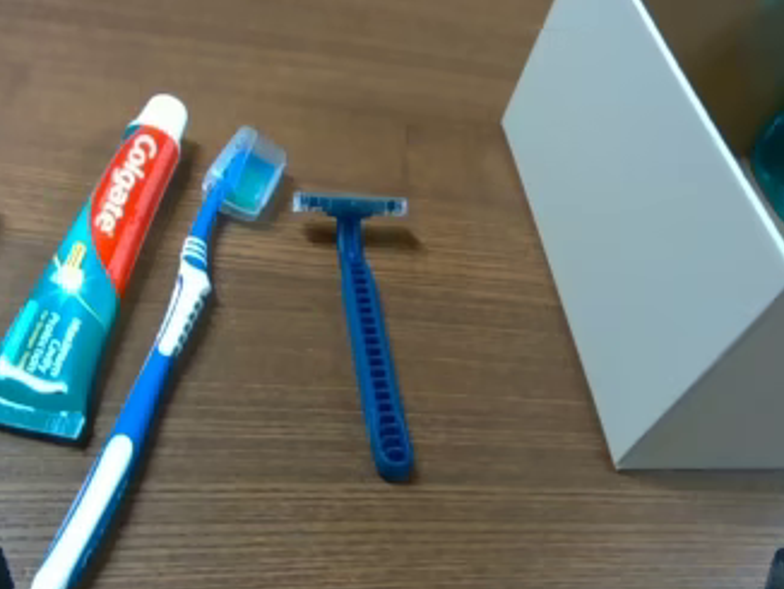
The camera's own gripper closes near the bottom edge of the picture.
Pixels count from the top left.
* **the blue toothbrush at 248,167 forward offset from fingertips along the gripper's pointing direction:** 223 mm.
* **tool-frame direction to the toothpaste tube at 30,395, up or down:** Down.
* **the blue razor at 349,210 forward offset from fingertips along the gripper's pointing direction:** 210 mm.
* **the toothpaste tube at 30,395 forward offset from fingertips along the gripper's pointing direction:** 117 mm.
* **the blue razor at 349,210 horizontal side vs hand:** Left.
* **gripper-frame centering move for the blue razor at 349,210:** Left by 16 mm, down by 24 mm.
